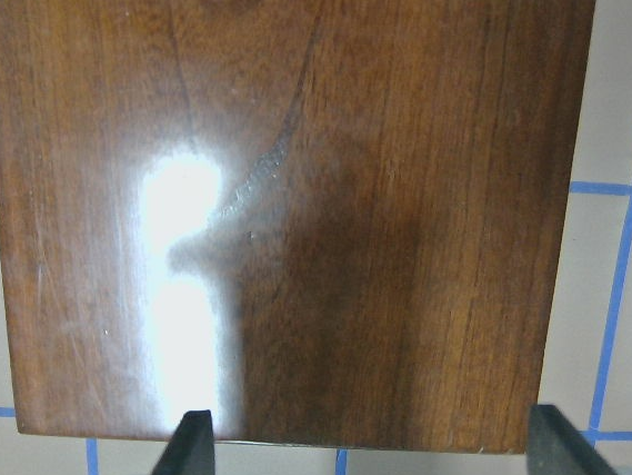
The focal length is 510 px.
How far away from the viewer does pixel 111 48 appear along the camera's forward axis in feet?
0.717

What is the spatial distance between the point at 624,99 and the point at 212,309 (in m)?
0.388

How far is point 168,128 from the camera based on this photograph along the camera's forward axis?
22.6cm

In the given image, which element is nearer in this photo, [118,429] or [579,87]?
[579,87]

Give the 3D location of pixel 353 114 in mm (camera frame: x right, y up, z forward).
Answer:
(16, 54, 223)

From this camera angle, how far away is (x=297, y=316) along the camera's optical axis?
244mm

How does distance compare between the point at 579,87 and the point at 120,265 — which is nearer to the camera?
the point at 579,87

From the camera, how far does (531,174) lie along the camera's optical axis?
0.745 feet

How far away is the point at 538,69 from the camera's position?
8.56 inches

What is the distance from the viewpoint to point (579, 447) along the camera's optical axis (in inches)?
4.63

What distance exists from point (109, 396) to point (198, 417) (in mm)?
137

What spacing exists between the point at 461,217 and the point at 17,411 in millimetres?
235

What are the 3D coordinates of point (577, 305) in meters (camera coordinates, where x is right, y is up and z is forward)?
(0.239, -0.062, 0.467)

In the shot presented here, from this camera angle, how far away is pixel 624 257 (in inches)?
17.99

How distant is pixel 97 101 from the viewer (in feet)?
0.733

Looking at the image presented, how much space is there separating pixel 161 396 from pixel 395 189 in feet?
0.496

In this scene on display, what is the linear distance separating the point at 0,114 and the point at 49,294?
0.272 feet

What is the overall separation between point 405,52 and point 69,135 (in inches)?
5.90

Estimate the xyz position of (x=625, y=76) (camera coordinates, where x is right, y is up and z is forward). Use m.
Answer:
(0.258, 0.134, 0.421)

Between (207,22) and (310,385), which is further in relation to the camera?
(310,385)

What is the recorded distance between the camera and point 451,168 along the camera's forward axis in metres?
0.227
